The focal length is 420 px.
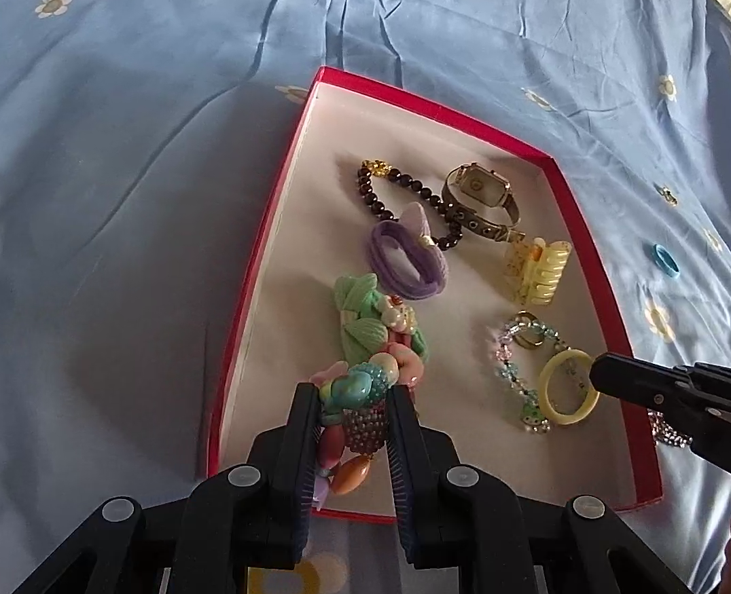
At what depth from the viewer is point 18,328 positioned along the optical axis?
0.446ft

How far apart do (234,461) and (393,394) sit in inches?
2.60

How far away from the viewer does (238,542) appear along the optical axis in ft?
0.212

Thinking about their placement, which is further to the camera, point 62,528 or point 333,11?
point 333,11

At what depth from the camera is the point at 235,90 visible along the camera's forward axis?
10.22 inches

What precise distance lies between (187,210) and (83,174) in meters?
0.073

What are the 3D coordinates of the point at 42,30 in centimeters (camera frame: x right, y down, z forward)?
(-32.0, -26.7, 25.8)

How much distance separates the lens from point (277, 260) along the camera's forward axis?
19.4 cm

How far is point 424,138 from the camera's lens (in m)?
0.308

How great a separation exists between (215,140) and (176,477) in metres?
0.181

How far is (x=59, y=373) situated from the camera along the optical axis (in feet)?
0.436

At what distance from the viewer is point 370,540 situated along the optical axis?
139mm

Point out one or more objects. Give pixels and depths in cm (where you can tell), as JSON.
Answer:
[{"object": "purple hair tie", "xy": [408, 255]}, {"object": "colourful chunky bead bracelet", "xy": [357, 387]}, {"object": "dark bead bracelet", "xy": [405, 198]}, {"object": "green hair clip", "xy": [370, 312], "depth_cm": 17.8}, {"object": "watch", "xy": [482, 191], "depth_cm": 28.0}, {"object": "pastel bead bracelet", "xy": [519, 360]}]

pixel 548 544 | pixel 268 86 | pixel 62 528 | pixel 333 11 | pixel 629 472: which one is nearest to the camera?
pixel 548 544

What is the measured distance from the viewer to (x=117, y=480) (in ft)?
0.403

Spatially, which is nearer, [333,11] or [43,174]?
[43,174]

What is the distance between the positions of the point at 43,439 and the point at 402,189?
240 millimetres

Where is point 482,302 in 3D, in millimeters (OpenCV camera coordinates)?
(64, 3, 226)
